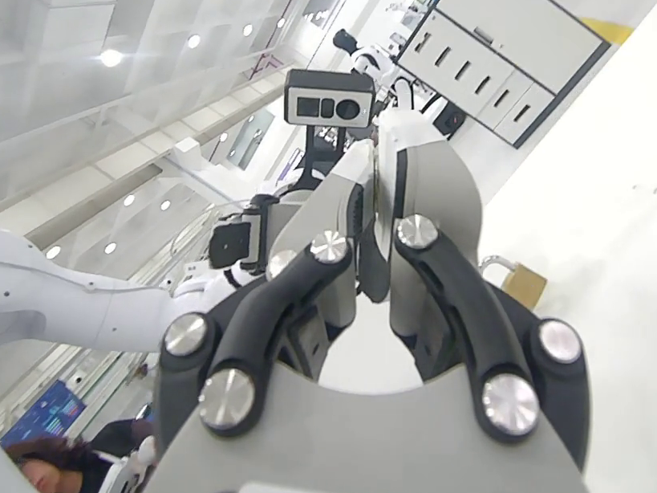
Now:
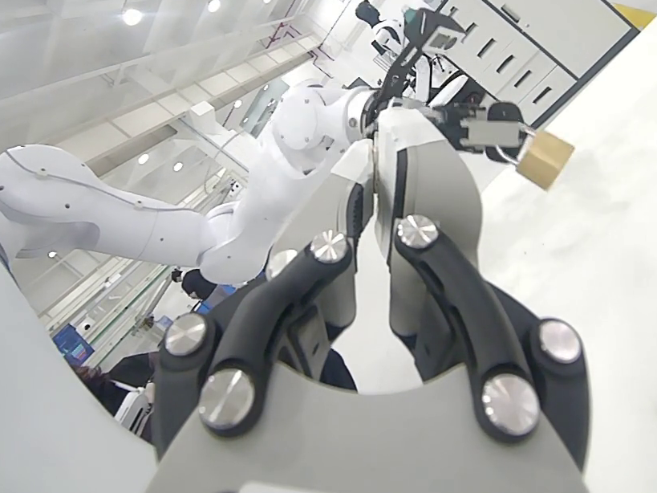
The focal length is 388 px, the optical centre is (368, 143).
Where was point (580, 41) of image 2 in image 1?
[553, 57]
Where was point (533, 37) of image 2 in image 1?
[508, 57]
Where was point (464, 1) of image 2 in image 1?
[436, 26]
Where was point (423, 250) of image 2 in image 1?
on the gripper
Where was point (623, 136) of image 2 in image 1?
[589, 181]
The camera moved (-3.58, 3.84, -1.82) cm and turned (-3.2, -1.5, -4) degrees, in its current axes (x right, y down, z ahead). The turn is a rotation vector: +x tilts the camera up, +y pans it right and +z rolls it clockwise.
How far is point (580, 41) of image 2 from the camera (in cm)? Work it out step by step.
Match in image 1: (553, 57)
Lens distortion: small
With the camera's turn undone = (553, 57) rotated by (3.2, 1.5, 4) degrees = (575, 47)
Disparity in y = 47 - 41 = 6 px, too small to triangulate
Estimated depth ≈ 227.0 cm
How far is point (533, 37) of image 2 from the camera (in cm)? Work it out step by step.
Match in image 1: (508, 57)
Lens distortion: small
With the camera's turn undone = (508, 57) rotated by (3.2, 1.5, 4) degrees = (528, 44)
Disparity in y = 44 - 37 = 7 px, too small to triangulate
Estimated depth ≈ 229.9 cm
